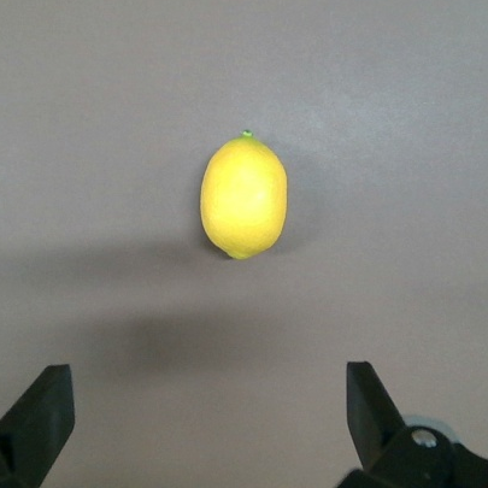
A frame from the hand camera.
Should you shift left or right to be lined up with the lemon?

From what I can see, right.

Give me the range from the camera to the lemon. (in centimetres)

Estimated at 31.6 cm.

